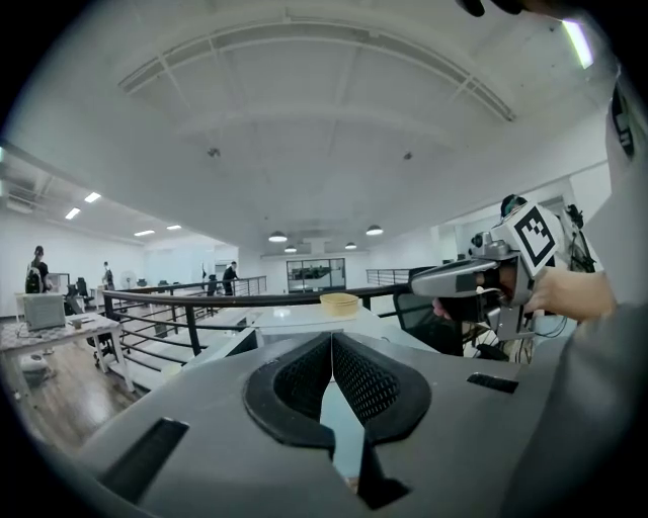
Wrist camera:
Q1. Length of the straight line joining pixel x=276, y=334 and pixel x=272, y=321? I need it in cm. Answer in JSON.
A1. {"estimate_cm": 5.5}

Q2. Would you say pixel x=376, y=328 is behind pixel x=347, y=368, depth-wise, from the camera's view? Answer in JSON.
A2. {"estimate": true}

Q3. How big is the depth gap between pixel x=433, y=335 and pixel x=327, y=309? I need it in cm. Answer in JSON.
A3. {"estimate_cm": 26.1}

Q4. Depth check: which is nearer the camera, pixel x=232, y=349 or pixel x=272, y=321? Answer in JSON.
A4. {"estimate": "pixel x=232, y=349"}

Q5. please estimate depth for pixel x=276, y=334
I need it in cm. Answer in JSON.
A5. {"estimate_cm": 45.9}

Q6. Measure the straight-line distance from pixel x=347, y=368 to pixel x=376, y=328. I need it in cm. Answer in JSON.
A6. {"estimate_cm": 44.0}

